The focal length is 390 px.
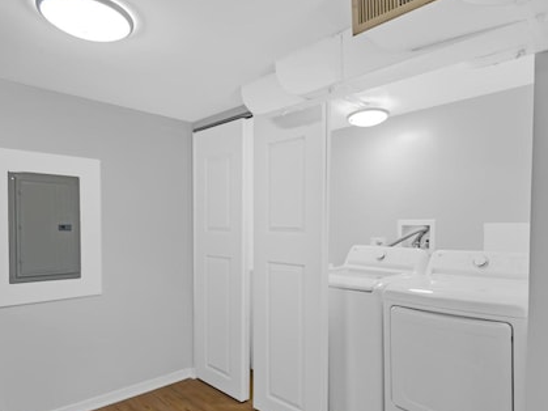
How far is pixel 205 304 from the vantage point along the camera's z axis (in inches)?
127

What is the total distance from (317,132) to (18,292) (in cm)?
214

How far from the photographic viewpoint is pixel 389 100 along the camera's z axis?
9.57 feet

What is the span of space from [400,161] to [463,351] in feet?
6.24

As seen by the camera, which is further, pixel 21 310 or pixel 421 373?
pixel 21 310

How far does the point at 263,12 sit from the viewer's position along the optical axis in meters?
1.78

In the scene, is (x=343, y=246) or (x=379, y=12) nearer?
(x=379, y=12)

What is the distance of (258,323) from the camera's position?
2.71 meters

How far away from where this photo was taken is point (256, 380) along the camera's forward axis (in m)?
2.69

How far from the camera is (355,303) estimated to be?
2.33 meters

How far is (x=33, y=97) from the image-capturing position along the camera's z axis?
265 cm

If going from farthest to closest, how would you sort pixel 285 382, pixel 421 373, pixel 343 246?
pixel 343 246 → pixel 285 382 → pixel 421 373

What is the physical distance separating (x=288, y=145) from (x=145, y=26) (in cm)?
106

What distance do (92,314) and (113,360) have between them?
39 cm

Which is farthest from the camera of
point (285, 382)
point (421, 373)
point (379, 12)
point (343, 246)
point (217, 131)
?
point (343, 246)

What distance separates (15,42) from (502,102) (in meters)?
3.03

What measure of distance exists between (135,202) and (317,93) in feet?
5.65

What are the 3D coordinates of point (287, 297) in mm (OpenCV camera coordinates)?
(88, 605, 2516)

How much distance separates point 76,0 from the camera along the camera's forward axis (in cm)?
162

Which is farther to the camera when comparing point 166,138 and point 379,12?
point 166,138

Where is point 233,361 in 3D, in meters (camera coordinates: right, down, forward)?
(-0.31, 1.20, 2.93)

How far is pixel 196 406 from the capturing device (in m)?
2.80

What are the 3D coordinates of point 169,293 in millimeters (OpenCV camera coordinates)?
(-869, 742, 3250)
